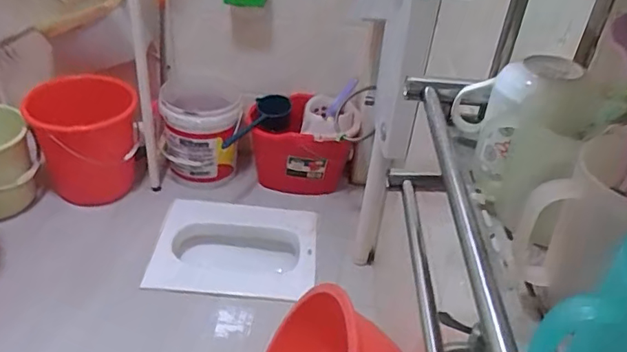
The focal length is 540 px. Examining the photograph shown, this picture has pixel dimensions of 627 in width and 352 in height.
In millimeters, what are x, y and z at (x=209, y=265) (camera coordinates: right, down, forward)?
(-337, 291, 1755)

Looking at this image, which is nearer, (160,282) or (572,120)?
(572,120)

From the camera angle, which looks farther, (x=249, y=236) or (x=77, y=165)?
(x=249, y=236)

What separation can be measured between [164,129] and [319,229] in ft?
2.118

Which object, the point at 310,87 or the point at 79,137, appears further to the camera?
the point at 310,87

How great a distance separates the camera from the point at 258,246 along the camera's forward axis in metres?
1.874

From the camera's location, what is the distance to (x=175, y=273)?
5.562 feet

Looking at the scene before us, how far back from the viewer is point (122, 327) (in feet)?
6.260

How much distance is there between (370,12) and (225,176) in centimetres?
76.9

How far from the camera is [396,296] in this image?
1.751 meters

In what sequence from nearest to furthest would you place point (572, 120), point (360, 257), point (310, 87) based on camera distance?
point (572, 120)
point (360, 257)
point (310, 87)

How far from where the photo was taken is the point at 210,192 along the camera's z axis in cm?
197.1

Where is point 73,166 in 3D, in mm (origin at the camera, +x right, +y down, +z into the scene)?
(-763, -30, 1727)

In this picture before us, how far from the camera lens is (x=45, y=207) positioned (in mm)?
2003

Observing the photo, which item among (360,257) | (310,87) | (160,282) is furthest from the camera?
(310,87)

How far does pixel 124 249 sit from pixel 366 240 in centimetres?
88.3

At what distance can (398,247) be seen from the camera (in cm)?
170.7

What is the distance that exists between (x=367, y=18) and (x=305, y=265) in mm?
799

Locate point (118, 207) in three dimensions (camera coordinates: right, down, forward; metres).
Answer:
(-0.721, 0.118, 2.005)

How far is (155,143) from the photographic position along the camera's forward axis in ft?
6.475

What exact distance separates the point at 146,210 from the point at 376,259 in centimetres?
86.5

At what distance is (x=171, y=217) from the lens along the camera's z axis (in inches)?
77.83

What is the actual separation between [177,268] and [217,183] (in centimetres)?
39.5
